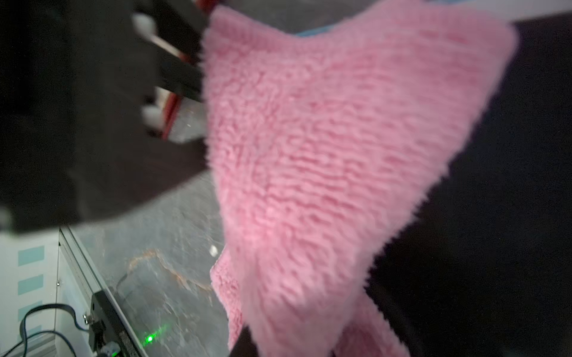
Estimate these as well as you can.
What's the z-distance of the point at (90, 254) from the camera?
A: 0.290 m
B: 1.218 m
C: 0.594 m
A
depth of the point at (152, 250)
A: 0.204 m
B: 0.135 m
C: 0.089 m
A
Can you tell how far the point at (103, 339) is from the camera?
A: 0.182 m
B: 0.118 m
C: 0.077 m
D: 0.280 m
D
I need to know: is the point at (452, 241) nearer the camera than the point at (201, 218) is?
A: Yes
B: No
A
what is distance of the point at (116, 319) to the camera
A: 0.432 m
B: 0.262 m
B
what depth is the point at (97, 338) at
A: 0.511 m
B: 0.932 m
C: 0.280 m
C
